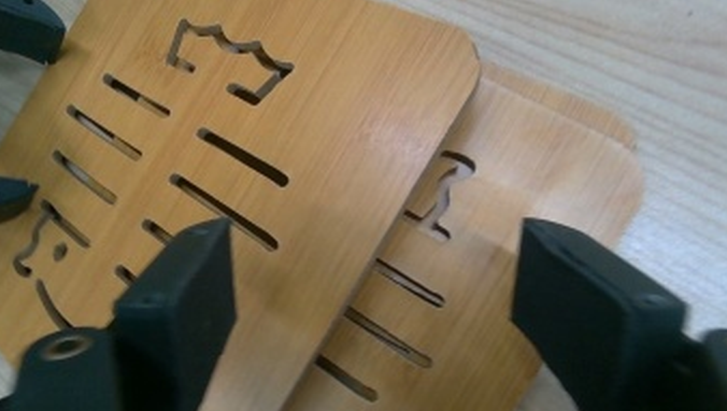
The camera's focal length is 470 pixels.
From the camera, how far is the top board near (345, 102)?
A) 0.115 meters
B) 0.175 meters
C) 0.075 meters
A)
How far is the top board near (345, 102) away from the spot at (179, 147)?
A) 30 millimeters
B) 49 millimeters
B)
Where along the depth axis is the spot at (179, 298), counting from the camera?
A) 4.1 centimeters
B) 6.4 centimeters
B)
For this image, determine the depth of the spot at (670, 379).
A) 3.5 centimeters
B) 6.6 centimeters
B)
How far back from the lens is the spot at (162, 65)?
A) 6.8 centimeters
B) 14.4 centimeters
B)
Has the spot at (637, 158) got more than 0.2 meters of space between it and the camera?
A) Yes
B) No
B)
